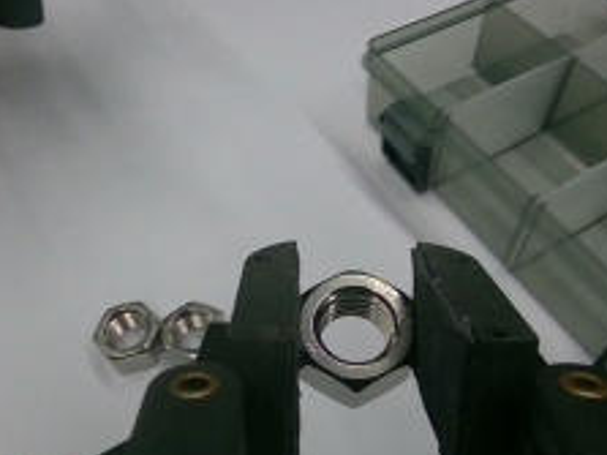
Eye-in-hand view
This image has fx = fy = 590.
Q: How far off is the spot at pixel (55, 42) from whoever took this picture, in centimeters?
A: around 31.7 centimeters
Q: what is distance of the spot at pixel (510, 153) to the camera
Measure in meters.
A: around 0.257 meters
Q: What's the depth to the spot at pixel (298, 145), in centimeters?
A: around 26.5 centimeters
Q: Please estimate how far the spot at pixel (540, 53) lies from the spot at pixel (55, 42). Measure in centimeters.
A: around 24.0 centimeters
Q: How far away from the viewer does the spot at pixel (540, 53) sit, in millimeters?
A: around 246 millimeters
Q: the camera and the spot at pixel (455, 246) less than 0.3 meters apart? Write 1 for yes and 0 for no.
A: 1
